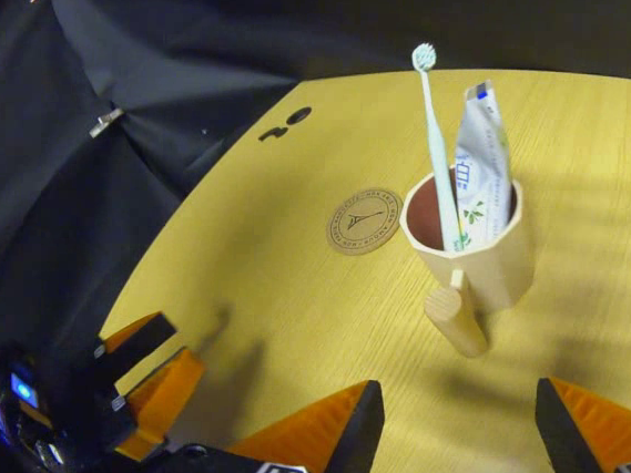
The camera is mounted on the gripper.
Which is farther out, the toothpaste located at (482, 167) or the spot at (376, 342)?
the spot at (376, 342)
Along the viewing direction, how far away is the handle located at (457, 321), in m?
0.164 m
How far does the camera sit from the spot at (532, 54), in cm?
34.7 cm
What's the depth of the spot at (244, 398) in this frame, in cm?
33.0 cm
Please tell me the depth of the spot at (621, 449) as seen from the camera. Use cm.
5.6 cm
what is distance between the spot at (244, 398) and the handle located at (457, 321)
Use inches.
10.4 in
